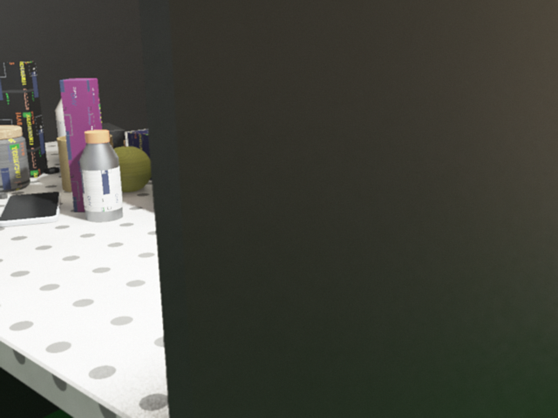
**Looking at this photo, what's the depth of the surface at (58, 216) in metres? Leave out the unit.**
0.786

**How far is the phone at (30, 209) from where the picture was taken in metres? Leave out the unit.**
0.803

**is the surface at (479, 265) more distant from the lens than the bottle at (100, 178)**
No

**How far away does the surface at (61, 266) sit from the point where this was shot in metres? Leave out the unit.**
0.611

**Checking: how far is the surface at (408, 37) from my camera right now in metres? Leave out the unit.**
0.401

